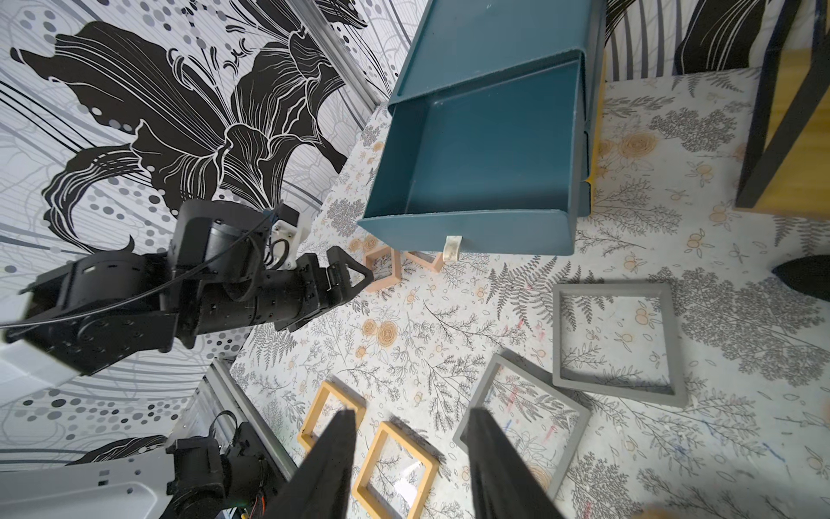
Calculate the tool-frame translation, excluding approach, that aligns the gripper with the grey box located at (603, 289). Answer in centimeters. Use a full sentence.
In the gripper frame, pointing the fingers straight at the grey box located at (603, 289) calls for a shift of 21.5 centimeters right and 8.6 centimeters down.

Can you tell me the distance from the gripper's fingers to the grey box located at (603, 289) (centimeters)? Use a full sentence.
The grey box located at (603, 289) is located 31.8 centimeters from the end effector's fingertips.

